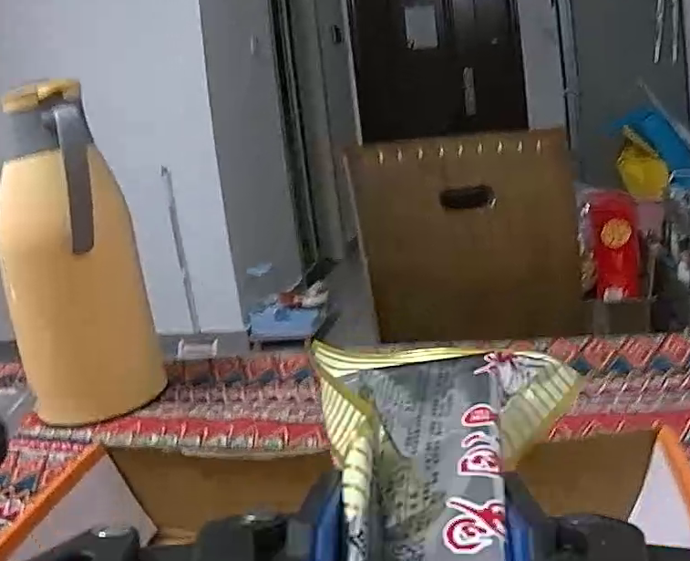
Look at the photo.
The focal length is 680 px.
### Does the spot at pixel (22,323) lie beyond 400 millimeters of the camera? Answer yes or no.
Yes

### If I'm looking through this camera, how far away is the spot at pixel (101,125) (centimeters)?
Around 286.7 centimeters

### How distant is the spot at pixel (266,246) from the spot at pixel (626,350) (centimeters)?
Around 277.3 centimeters

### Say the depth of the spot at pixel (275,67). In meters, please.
Around 3.458 meters

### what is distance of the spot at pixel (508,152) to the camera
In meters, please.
Around 1.146 meters

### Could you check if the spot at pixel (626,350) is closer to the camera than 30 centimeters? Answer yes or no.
No

